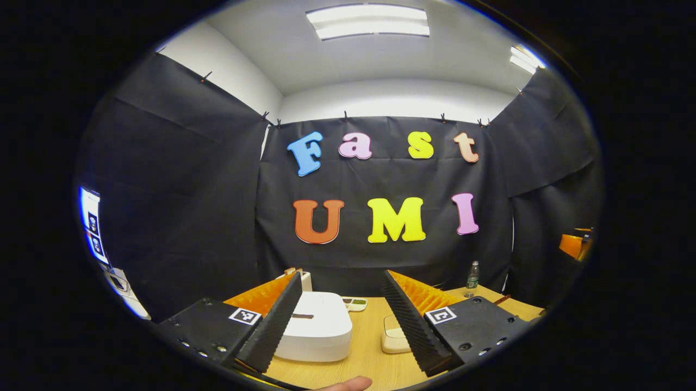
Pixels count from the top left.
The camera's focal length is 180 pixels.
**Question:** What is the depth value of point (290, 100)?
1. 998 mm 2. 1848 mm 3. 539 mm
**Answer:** 2

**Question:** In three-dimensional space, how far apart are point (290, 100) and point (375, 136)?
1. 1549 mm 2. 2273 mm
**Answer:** 1

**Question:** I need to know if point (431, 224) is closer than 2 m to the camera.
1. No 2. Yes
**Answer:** 2

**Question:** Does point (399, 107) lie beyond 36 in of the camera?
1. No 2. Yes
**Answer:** 2

